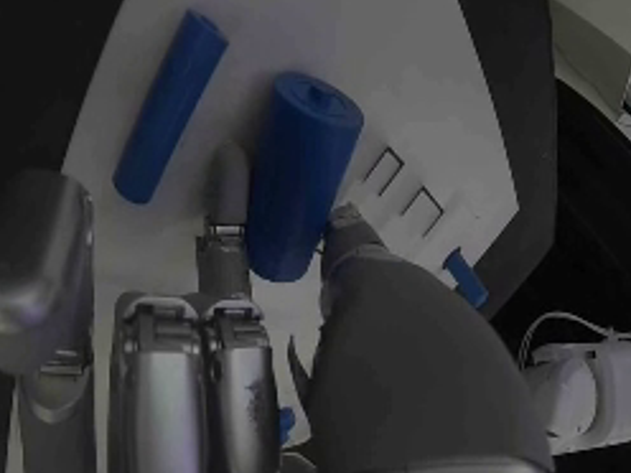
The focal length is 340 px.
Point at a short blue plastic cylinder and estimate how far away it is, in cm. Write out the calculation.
Position in the image: (296, 169)
Edge pixels: (251, 165), (338, 194)
Size in the image = sqrt((338 - 251)**2 + (194 - 165)**2) = 92 px
Physical size ~ 3.2 cm
Distance = focal length * physical size / size in the image = 340 * 3.2 / 92 = 11.8 cm
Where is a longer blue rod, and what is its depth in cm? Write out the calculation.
Position in the image: (171, 108)
Edge pixels: (122, 197), (211, 20)
Size in the image = sqrt((211 - 122)**2 + (197 - 20)**2) = 198 px
Physical size ~ 5.0 cm
Distance = focal length * physical size / size in the image = 340 * 5.0 / 198 = 8.6 cm
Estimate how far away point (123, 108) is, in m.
0.096
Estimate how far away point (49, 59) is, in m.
0.079
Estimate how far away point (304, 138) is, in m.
0.106
